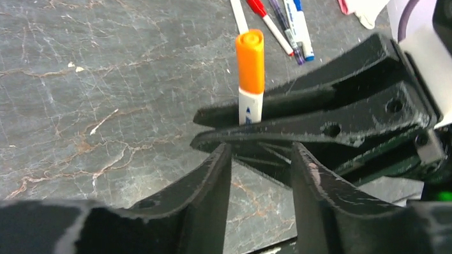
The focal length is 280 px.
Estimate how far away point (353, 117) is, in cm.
14.4
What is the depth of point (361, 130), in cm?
13.9
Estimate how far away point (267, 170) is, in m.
0.181
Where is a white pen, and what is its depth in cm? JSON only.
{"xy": [255, 4], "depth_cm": 39.0}
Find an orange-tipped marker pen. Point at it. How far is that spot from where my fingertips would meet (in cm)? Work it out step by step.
Where the fingertips would meet: at (261, 150), depth: about 14.9 cm
Orange-tipped marker pen: at (249, 40), depth: about 11.5 cm
Forward = object depth - fingertip depth = 11.5 - 14.9 = -3.4 cm
Right of the fingertips: about -0.4 cm
Down from the fingertips: about -5.0 cm
Straight-line distance = sqrt(forward^2 + right^2 + down^2) = sqrt((-3.4)^2 + (-0.4)^2 + (-5.0)^2) = 6.1 cm
